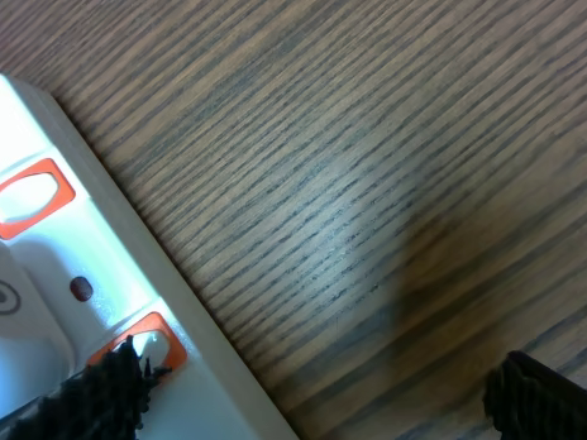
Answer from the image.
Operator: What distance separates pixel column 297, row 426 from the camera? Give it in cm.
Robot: 12.2
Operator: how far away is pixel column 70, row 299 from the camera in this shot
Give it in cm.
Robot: 11.3
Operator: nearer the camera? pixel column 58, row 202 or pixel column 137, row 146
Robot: pixel column 58, row 202
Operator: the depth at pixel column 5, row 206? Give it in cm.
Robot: 12.1
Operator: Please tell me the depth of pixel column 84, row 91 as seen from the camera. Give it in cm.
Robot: 14.7
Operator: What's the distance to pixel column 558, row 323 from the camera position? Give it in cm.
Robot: 10.4
